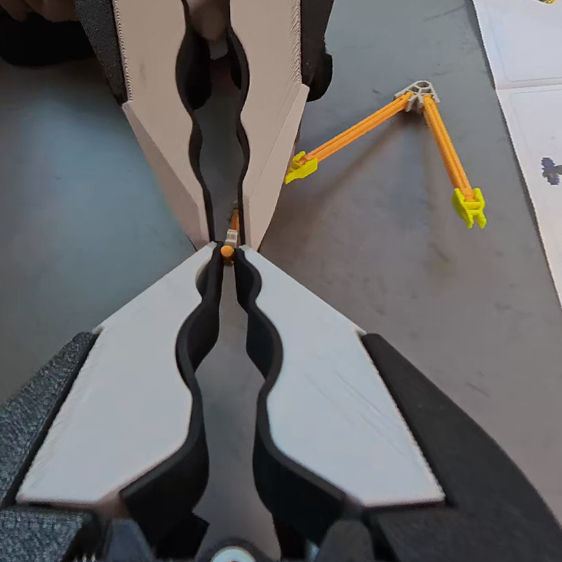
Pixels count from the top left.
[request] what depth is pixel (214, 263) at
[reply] 12.4 cm
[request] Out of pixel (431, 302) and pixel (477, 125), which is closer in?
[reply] Pixel (431, 302)
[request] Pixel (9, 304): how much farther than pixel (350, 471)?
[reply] 13.6 cm
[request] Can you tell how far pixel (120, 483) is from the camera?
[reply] 6.2 cm
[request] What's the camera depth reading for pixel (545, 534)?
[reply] 6.3 cm
